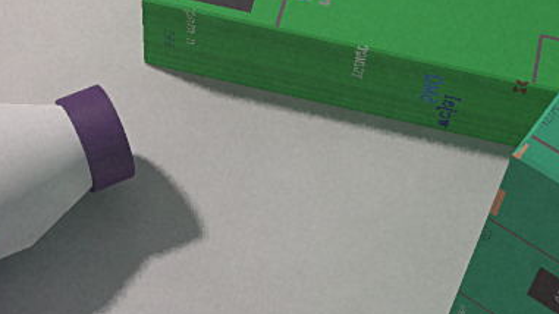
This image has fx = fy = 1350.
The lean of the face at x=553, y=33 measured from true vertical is 90°.
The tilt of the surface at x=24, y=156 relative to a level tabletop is 32°.
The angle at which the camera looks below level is 58°.
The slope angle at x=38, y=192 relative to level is 59°.
